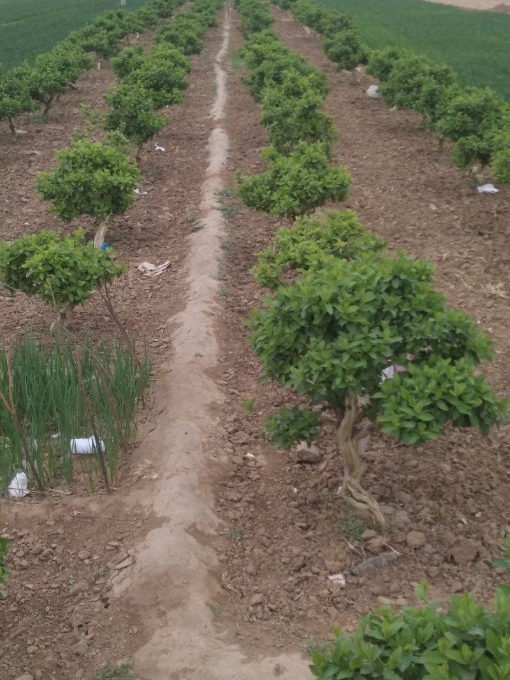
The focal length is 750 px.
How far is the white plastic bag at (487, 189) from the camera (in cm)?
1052.3
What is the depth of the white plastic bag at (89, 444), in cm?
518.4
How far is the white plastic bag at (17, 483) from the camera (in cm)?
498.0
